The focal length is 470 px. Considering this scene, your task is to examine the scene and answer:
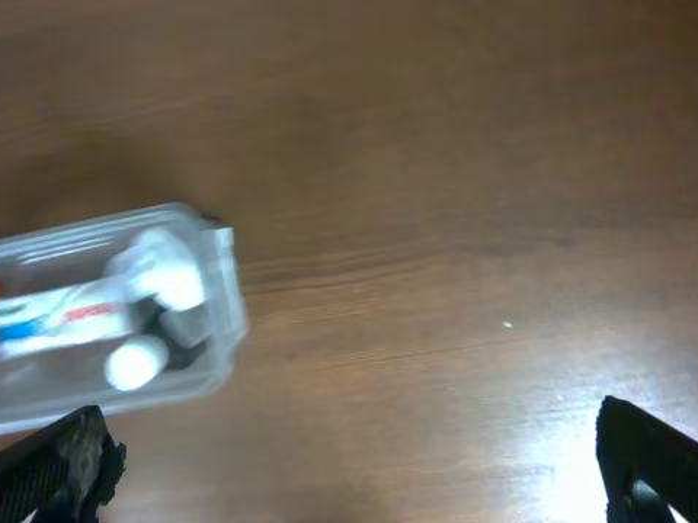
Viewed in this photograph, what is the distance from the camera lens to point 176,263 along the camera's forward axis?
308mm

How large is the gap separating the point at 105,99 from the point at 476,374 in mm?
405

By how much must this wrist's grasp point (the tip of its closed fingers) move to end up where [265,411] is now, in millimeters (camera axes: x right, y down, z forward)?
(-73, 102, 330)

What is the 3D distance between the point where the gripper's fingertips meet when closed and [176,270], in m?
0.24

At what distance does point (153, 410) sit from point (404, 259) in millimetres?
270

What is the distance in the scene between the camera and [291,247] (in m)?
0.41

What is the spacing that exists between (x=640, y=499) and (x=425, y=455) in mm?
361

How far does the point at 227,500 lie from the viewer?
434mm

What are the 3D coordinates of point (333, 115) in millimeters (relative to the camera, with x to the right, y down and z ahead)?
(-13, -124, 398)

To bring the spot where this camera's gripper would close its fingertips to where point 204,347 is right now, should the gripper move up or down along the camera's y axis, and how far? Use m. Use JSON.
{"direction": "down", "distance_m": 0.031}

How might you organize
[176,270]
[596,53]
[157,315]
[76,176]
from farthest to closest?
[76,176] > [596,53] > [157,315] > [176,270]

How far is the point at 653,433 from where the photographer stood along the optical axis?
3.14 inches

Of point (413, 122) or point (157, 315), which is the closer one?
point (157, 315)

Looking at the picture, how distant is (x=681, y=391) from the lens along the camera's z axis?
402 millimetres

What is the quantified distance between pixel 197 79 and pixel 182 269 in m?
0.19

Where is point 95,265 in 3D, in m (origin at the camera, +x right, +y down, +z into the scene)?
(-0.231, 0.003, 0.421)

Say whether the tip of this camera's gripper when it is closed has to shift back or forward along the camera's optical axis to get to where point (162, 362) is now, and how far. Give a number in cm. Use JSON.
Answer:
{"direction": "forward", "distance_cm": 21.7}

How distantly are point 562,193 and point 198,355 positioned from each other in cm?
31.8

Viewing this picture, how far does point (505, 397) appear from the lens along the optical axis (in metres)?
0.41

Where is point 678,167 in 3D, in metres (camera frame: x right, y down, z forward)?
(0.266, -0.076, 0.386)

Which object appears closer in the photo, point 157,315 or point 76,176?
point 157,315

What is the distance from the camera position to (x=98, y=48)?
40.5 centimetres

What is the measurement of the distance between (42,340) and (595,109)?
503 millimetres

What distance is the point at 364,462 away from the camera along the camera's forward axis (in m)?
0.42

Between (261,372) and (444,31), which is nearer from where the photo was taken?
(444,31)

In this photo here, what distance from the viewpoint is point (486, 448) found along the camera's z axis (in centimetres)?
41.6

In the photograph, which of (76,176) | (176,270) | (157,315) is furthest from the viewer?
(76,176)
